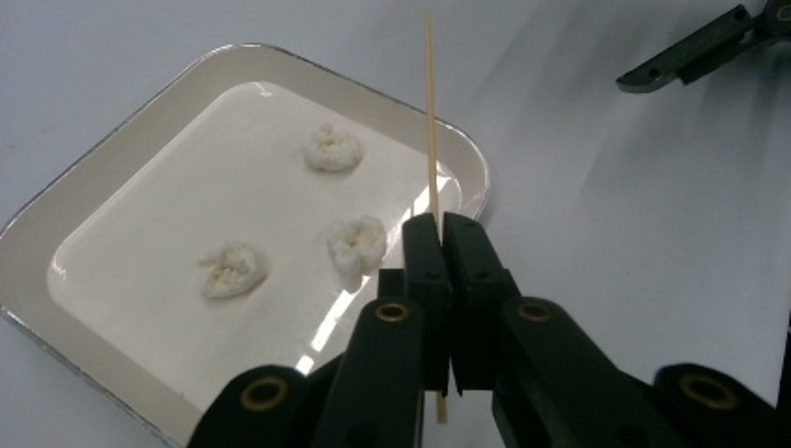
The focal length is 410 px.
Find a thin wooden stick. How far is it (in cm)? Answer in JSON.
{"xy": [426, 21], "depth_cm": 22.9}
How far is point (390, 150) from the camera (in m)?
0.19
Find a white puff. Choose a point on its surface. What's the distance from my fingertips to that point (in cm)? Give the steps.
Where the fingertips would meet: at (430, 251), depth ≈ 11.4 cm
White puff: at (333, 150), depth ≈ 17.5 cm
Ahead = object depth - fingertip depth = 17.5 - 11.4 = 6.1 cm
Right of the fingertips ≈ -3.7 cm
Down from the fingertips ≈ -3.9 cm
Total distance = √(ahead² + right² + down²) = √(6.1² + (-3.7)² + (-3.9)²) = 8.1 cm
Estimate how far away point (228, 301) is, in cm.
15.5
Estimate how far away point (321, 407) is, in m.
0.06
